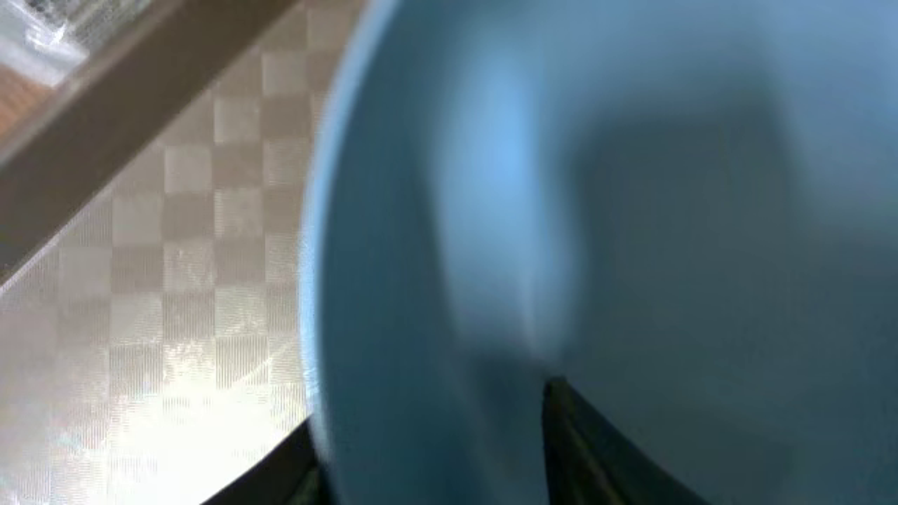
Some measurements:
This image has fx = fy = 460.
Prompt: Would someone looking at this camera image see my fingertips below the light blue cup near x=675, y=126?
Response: yes

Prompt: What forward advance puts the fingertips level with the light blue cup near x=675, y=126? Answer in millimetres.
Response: 48 mm

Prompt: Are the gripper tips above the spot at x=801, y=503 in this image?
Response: yes

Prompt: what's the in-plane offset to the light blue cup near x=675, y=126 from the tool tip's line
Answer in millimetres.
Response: 59 mm to the right, 52 mm up

